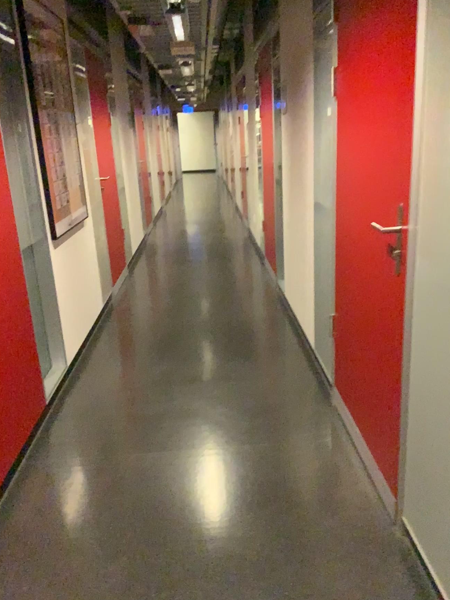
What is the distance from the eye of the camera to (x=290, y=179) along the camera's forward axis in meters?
4.04

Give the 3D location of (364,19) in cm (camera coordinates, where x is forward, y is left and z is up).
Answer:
(191, -49, 98)

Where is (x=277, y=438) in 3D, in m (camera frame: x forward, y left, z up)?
(2.58, -0.25, -0.65)

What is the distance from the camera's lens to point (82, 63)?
4357mm

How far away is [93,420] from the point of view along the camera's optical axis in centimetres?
284

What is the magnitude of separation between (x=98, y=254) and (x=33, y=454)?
2228 millimetres

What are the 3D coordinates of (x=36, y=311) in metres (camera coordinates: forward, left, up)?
(3.00, 1.02, -0.06)

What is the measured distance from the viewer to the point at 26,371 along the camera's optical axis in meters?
2.51

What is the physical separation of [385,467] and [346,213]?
1040 mm

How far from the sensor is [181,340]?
12.8ft

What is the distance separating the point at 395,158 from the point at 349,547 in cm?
130

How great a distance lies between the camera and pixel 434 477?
1.54 metres

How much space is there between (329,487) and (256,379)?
1.09 m

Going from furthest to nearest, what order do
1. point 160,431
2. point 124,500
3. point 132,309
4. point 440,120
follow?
point 132,309 → point 160,431 → point 124,500 → point 440,120

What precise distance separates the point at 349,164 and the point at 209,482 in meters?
1.43

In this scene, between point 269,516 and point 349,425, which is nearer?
point 269,516

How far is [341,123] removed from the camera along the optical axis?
2.32 m

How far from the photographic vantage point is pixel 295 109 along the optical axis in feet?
12.1

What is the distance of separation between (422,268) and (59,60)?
2733mm

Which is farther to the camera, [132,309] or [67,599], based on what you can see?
[132,309]

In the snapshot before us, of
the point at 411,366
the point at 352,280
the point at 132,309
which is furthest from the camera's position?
the point at 132,309

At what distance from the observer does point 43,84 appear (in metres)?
3.09

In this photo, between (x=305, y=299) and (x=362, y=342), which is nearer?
(x=362, y=342)
